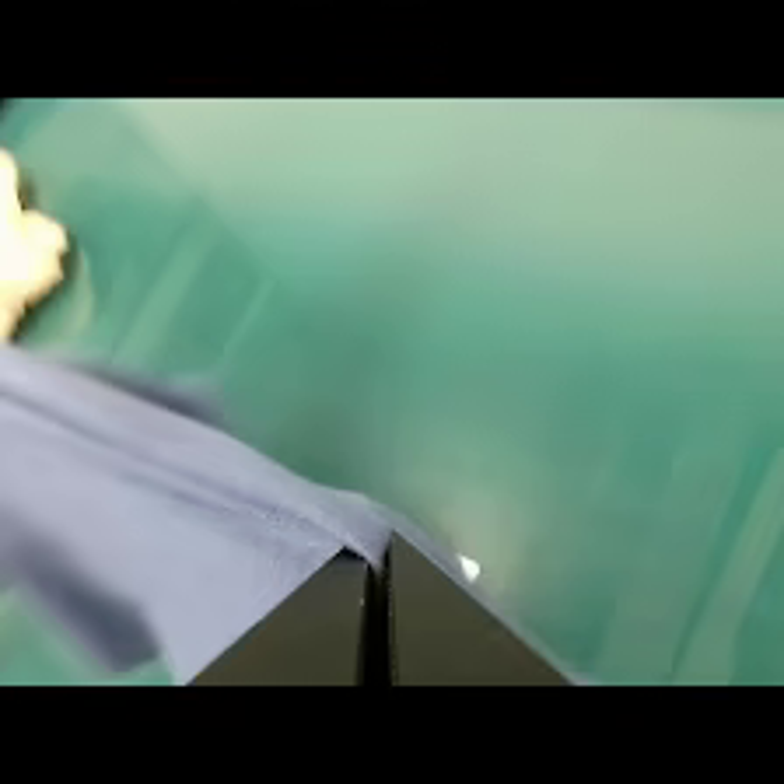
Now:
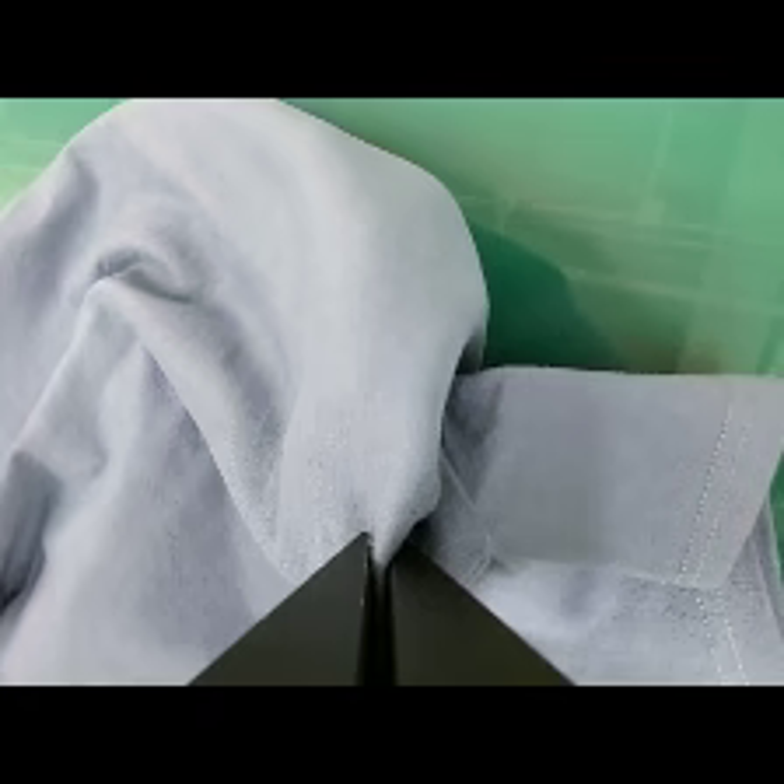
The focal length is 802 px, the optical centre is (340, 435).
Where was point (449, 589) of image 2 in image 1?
on the gripper
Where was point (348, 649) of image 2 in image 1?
on the gripper
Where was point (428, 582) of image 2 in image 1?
on the gripper
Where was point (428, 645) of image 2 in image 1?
on the gripper
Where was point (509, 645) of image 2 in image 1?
on the gripper
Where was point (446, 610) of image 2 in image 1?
on the gripper
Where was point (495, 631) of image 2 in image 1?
on the gripper
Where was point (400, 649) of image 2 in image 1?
on the gripper
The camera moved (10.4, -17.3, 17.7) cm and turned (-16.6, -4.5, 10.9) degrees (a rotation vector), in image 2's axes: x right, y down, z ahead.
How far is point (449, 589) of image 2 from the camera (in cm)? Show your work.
Match in image 1: it moves with the camera, so can't triangulate
Estimated depth ≈ 13.6 cm
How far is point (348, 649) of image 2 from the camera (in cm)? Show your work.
Match in image 1: it moves with the camera, so can't triangulate
Estimated depth ≈ 11.3 cm
